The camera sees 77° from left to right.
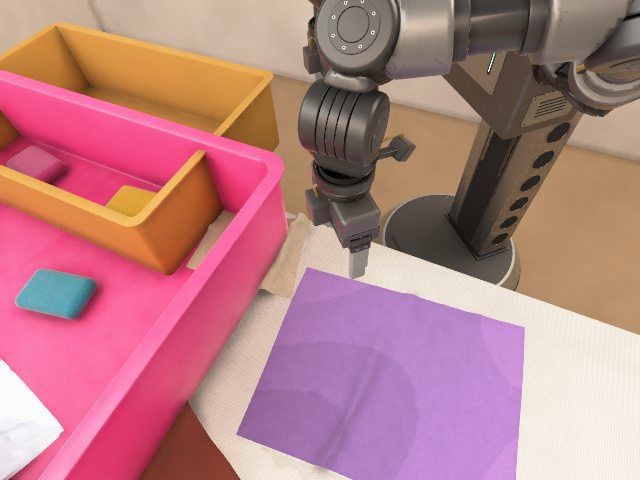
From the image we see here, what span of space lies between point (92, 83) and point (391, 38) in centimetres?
125.3

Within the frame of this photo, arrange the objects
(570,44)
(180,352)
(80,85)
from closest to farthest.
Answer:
(570,44)
(180,352)
(80,85)

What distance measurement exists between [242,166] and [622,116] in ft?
6.52

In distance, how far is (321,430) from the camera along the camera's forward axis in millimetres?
666

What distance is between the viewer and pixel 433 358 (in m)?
0.73

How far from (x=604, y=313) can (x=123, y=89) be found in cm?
188.8

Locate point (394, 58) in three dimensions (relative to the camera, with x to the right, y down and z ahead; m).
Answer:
(0.064, -0.155, 0.341)

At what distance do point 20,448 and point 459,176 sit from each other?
75.66 inches

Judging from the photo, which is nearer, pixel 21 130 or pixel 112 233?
pixel 112 233

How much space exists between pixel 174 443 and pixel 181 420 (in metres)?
0.04

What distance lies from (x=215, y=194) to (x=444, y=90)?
1741mm

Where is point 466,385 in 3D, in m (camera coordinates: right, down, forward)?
(0.256, 0.254, 0.697)

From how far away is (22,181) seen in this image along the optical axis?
0.76 m

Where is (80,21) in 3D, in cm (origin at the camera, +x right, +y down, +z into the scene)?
(-168.9, -154.1, 281.3)

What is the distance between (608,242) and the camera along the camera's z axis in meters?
1.74

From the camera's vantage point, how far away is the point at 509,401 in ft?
2.23

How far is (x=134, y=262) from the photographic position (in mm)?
859

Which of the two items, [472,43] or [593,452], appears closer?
[472,43]

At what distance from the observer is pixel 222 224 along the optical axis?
2.978 feet

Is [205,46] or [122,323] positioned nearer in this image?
[122,323]

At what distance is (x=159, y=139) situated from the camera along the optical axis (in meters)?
0.83

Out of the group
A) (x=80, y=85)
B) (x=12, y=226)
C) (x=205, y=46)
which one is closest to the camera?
(x=12, y=226)

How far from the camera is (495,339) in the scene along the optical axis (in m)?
0.74
